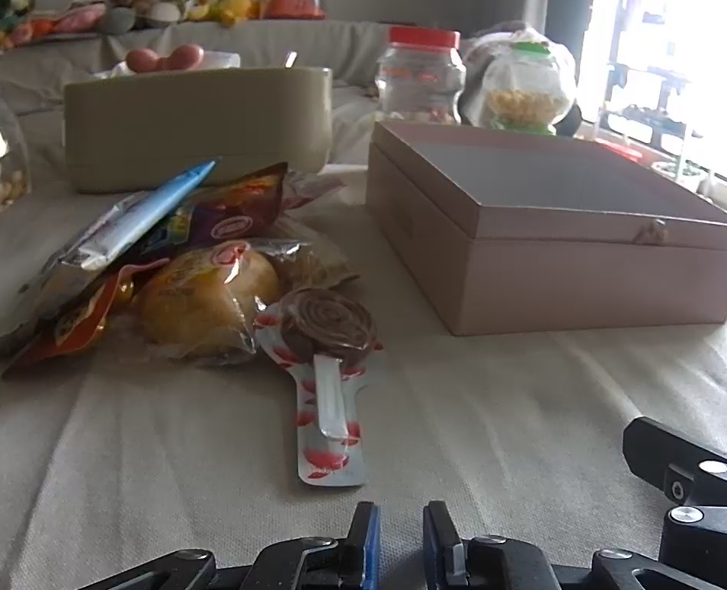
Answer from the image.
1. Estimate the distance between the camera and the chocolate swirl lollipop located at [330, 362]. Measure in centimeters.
23.0 cm
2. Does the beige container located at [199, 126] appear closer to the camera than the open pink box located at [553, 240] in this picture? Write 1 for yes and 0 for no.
0
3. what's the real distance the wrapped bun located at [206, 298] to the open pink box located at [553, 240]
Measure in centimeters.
16.8 cm
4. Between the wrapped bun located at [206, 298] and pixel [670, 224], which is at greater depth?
pixel [670, 224]
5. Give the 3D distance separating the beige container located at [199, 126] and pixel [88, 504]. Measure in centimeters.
34.4 cm
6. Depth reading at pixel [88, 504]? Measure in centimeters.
16.1 cm
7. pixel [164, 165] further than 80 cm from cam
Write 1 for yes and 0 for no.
0
